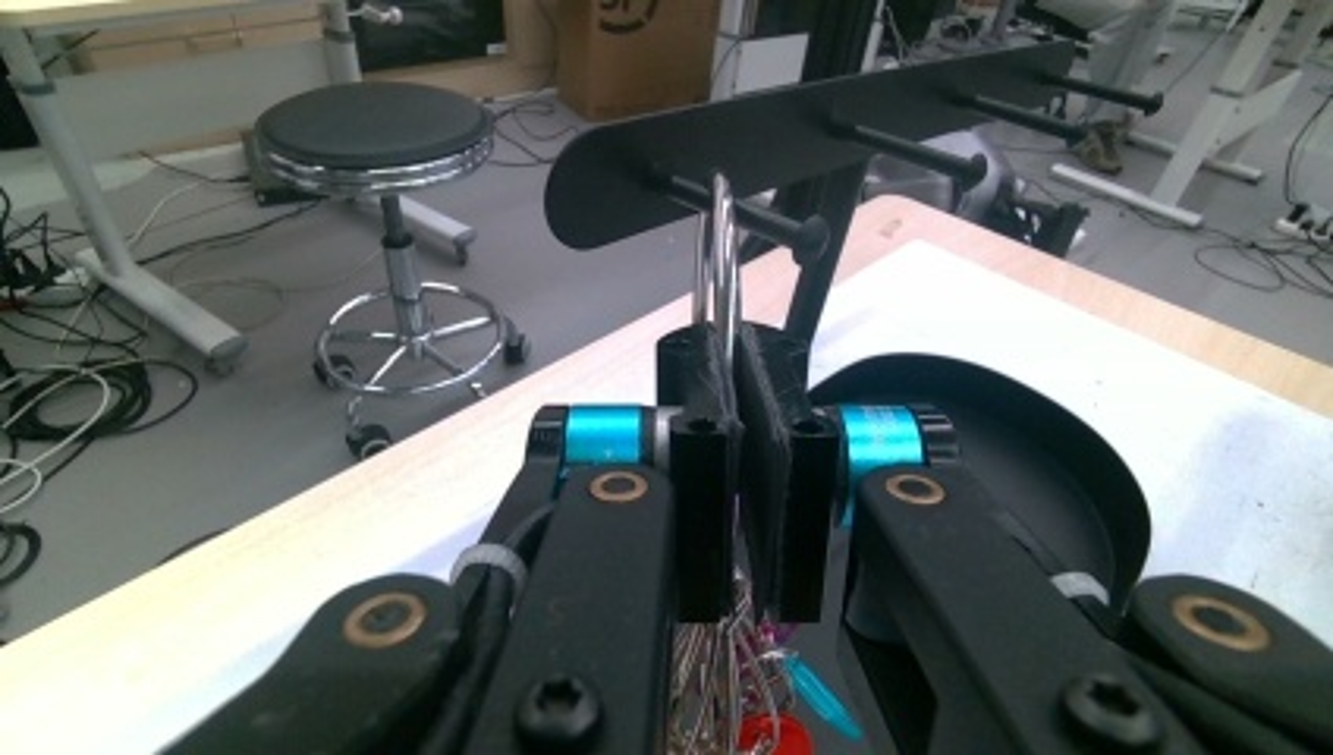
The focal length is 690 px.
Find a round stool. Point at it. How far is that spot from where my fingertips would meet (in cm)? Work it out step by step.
Where the fingertips would meet: pixel (724, 422), depth ≈ 11.4 cm
Round stool: pixel (369, 136), depth ≈ 88.5 cm
Forward = object depth - fingertip depth = 88.5 - 11.4 = 77.1 cm
Right of the fingertips ≈ -39.7 cm
Down from the fingertips ≈ -32.1 cm
Total distance = sqrt(forward^2 + right^2 + down^2) = sqrt(77.1^2 + (-39.7)^2 + (-32.1)^2) = 92.5 cm
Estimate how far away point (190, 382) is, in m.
1.213
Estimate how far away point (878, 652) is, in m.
0.076
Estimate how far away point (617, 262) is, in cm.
167.3
